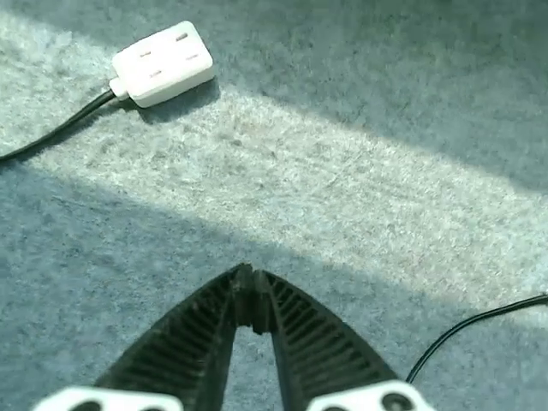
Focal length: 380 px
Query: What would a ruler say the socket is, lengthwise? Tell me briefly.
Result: Somewhere around 5.7 cm.
